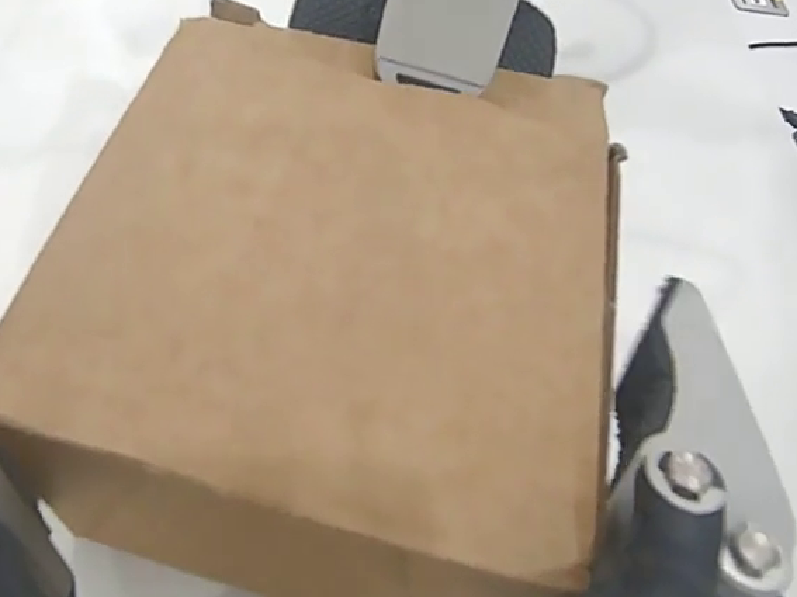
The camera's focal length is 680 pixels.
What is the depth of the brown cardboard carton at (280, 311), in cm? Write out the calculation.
Real size ≈ 8.2 cm
Edge pixels: (36, 257), (610, 384)
Apparent size = sqrt((610 - 36)^2 + (384 - 257)^2) = 588 px
Distance from the camera = focal length * real size / apparent size = 680 * 8.2 / 588 = 9.5 cm
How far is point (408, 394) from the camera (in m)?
0.088
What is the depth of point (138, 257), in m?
0.095
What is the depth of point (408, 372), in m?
0.090
